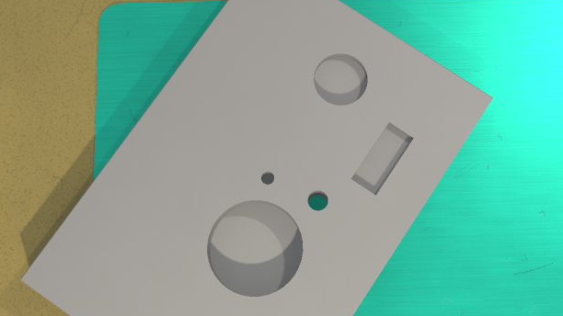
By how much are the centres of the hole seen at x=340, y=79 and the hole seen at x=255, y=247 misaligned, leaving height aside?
0.099 meters

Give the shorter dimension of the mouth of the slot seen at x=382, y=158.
0.015 meters

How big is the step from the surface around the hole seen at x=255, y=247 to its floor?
0.014 meters

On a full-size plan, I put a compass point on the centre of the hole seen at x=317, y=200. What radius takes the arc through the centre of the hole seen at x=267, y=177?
0.028 meters

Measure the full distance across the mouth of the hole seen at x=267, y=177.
0.007 meters

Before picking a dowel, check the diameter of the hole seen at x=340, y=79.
0.029 meters

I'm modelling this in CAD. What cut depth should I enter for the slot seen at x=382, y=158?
0.004 meters

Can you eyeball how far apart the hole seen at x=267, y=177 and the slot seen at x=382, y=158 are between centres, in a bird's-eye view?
0.060 meters

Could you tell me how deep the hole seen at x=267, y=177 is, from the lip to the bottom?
0.009 meters

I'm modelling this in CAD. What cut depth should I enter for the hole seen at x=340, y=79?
0.005 meters

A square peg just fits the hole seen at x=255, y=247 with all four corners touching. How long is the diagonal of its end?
0.049 meters

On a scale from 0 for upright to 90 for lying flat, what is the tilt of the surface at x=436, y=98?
90 deg

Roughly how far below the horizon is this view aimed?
80 deg

